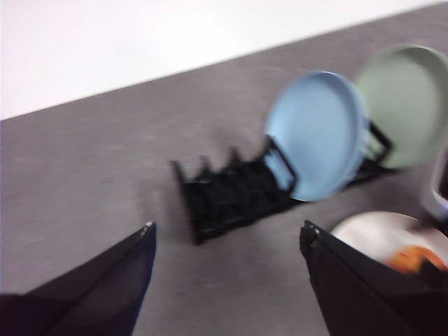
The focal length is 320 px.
Relative to where the hand is now, is the light blue plate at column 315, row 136 left or right?
Answer:
right
how much further does the gripper need to advance to be level with the light blue plate
I need it in cm. A rough figure will do. Don't use digits.
Answer:
thirty-nine centimetres
